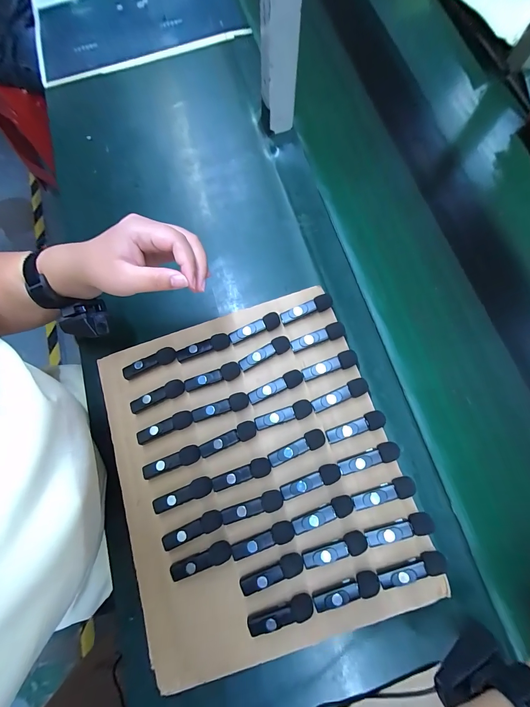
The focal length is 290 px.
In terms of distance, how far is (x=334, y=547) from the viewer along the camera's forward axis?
289 mm

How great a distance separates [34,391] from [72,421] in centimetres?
4.8

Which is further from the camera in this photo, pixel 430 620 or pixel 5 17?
pixel 5 17

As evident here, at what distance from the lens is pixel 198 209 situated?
0.467 m

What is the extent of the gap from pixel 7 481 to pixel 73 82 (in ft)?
2.352

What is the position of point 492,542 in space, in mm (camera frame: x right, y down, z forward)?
(261, 218, 339)

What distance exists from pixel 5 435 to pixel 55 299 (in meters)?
0.146

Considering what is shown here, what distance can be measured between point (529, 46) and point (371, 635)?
2.870ft

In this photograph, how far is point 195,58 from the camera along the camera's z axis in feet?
1.847

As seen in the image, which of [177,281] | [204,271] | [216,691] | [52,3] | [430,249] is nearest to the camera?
[177,281]

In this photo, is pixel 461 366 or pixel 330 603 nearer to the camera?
pixel 330 603

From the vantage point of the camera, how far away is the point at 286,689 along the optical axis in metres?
0.314

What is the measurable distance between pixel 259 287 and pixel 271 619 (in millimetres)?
384

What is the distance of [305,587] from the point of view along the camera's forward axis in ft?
0.958

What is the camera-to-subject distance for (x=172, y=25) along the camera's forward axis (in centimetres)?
57.5

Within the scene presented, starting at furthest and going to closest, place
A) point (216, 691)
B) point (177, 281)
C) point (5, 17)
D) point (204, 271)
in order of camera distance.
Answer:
1. point (5, 17)
2. point (216, 691)
3. point (204, 271)
4. point (177, 281)

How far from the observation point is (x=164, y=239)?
0.256m

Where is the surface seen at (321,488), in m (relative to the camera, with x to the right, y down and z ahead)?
(0.061, 0.145, 0.317)

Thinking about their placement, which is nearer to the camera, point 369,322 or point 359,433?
point 359,433

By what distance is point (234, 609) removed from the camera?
0.288 meters

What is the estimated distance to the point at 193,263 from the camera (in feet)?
0.885

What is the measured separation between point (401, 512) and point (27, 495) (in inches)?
13.39

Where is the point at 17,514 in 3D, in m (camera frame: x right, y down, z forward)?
(-0.190, 0.124, 0.226)
